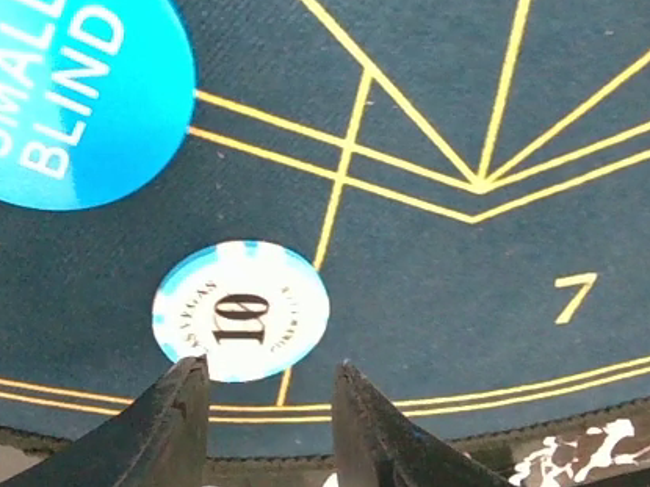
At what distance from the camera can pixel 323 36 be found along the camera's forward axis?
123 millimetres

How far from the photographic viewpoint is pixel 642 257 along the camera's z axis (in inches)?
6.77

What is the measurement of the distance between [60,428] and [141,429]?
0.279 ft

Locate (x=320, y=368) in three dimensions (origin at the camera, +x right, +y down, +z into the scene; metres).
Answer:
(-0.001, 0.032, 0.173)

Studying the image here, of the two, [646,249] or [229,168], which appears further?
[646,249]

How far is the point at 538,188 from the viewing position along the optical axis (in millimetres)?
153

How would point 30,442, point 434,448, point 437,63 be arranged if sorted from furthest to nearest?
point 30,442, point 437,63, point 434,448

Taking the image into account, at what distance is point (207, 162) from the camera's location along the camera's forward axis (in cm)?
13.3

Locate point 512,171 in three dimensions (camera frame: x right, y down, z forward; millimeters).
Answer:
(40, -15, 149)

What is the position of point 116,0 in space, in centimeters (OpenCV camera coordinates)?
(-3.3, -3.8, 10.7)

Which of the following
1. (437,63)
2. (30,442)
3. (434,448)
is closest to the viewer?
(434,448)

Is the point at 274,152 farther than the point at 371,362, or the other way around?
the point at 371,362

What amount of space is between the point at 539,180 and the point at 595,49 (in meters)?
0.029

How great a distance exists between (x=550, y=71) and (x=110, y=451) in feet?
0.348

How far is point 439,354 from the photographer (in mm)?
180

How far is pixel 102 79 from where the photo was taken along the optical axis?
113 mm

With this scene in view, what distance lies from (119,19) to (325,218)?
0.192 ft

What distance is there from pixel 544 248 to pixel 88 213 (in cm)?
10.4

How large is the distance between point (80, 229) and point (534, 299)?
0.363ft

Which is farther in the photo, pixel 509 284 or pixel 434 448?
pixel 509 284

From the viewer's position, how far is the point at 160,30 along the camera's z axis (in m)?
0.111

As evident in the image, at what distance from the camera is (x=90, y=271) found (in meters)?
0.142

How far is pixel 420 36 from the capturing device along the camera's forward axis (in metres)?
0.127
